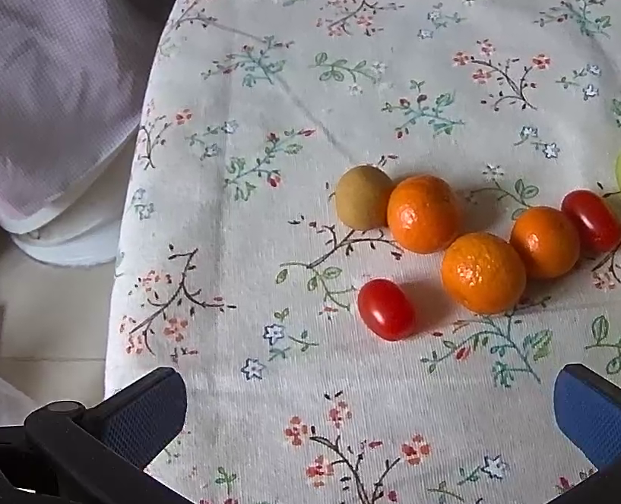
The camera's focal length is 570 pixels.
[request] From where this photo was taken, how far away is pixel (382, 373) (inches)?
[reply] 8 in
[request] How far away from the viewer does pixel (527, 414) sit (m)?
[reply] 0.20 m
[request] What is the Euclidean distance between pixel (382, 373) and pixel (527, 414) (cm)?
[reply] 6 cm
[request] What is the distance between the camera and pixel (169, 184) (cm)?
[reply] 29 cm
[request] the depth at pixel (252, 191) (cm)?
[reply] 28 cm
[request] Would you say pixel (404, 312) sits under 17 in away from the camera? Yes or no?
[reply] Yes
